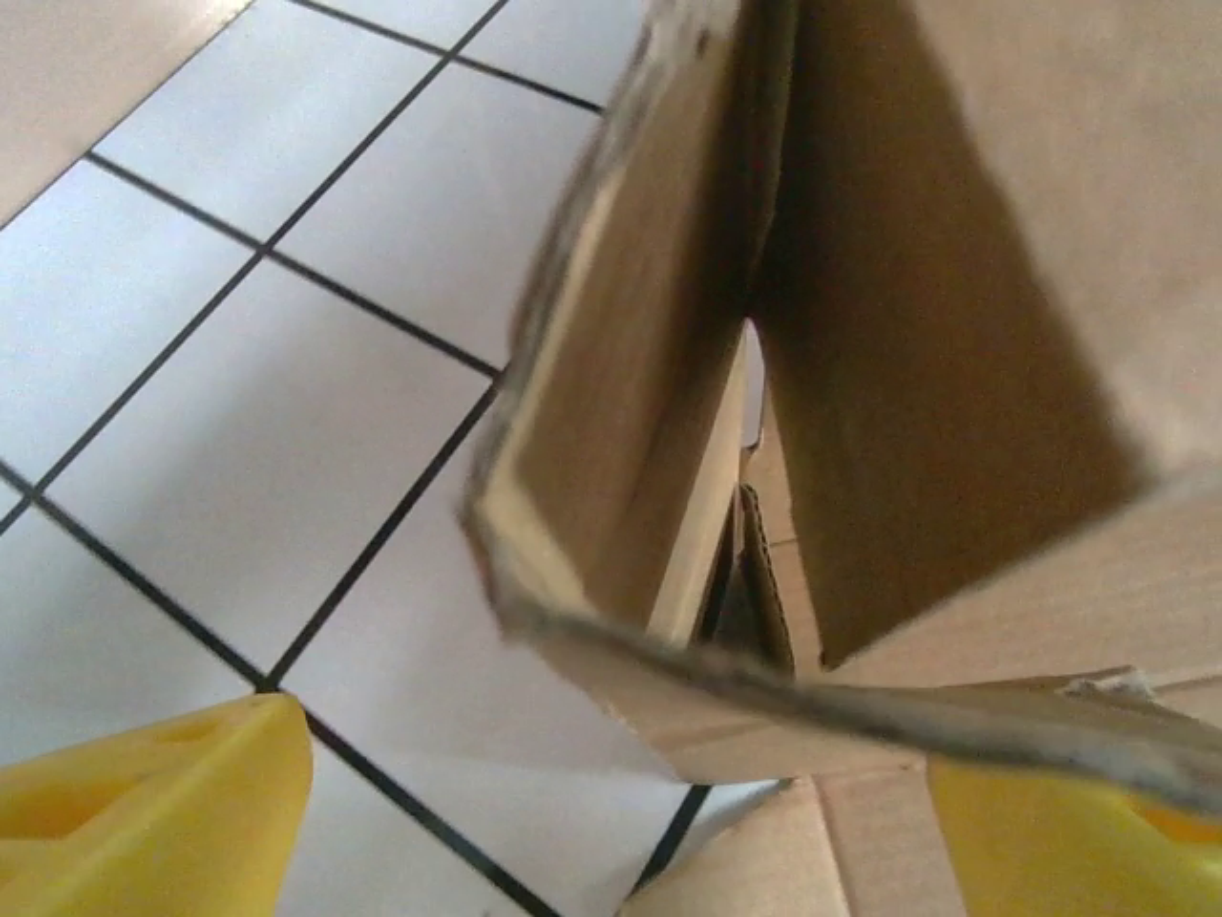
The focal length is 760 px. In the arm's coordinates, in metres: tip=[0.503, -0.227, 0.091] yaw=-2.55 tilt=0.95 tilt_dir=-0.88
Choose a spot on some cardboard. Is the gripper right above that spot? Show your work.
Cardboard: pixel (79, 62)
Where the gripper would land: (666, 786)
Error right in the picture: about -0.196 m
Error up in the picture: about 0.233 m
Picture right, in the arm's axes = (cos(yaw), sin(yaw)) = (cos(-2.55), sin(-2.55)) = (-0.830, -0.558)
Picture up, in the arm's axes = (-sin(yaw), cos(yaw)) = (0.558, -0.830)
Move = error right * picture right + error up * picture up = -0.196 * (-0.830, -0.558) + 0.233 * (0.558, -0.830) = (0.293, -0.084) m
New position = tip + move = (0.503, -0.227) + (0.293, -0.084) = (0.796, -0.311) m
Length of the move = sqrt(0.293^2 + (-0.084)^2) = 0.305 m
Lined up (within 0.02 m)? 0.305 >= 0.02, so no
